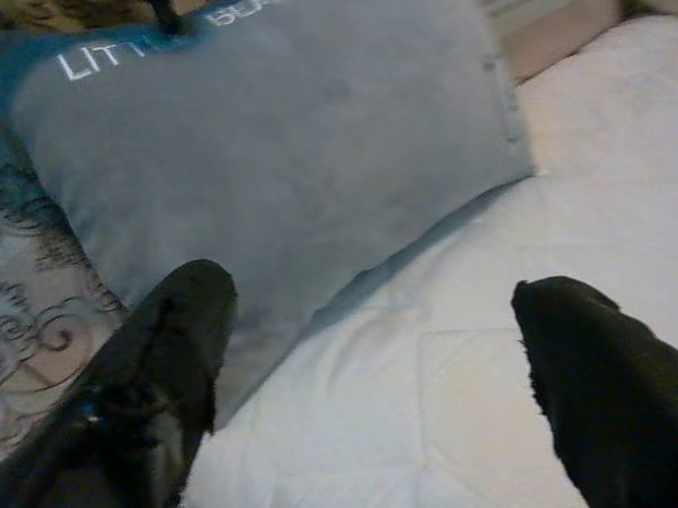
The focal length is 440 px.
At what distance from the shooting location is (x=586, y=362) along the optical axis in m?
0.075

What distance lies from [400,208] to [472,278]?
81 mm

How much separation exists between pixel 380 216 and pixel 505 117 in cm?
17.2

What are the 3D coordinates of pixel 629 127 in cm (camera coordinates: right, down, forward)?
(34.2, -15.0, 51.7)

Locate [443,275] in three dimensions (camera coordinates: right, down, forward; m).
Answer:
(0.084, 0.017, 0.358)

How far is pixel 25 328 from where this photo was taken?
27.8cm

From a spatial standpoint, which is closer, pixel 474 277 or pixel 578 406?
pixel 578 406

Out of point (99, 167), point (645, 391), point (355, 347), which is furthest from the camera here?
point (355, 347)

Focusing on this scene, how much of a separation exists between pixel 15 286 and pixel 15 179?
0.073m

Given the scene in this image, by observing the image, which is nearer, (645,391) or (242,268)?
(645,391)

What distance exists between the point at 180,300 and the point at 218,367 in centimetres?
2.0

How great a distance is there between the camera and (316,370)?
30.6cm

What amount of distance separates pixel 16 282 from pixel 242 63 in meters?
0.199

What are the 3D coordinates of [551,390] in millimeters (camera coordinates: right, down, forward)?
(42, 27, 87)

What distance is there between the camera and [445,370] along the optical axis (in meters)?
0.290

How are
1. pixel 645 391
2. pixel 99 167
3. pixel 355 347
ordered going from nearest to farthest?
1. pixel 645 391
2. pixel 99 167
3. pixel 355 347

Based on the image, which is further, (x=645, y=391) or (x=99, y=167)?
(x=99, y=167)

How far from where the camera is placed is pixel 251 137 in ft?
0.895

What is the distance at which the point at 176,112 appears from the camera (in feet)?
0.863

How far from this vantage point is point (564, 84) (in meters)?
0.620

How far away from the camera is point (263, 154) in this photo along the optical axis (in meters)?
0.274

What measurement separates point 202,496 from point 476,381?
0.186 meters

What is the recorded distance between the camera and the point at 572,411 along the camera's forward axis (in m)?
0.080
